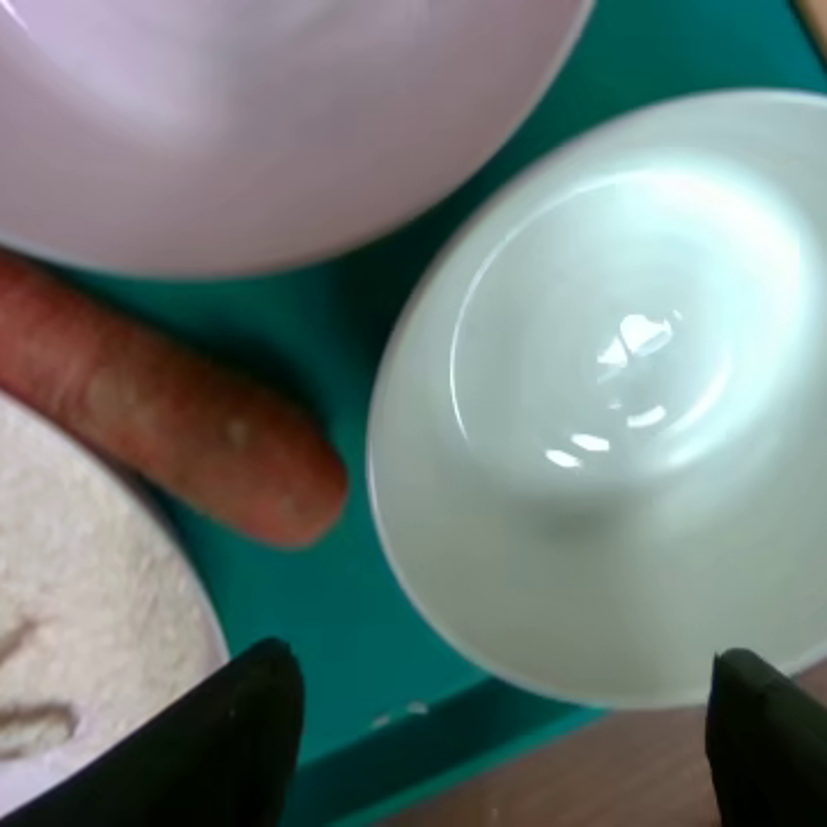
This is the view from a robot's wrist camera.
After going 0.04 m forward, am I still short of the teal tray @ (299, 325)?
Yes
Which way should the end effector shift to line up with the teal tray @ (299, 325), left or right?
Left, judging by the image.
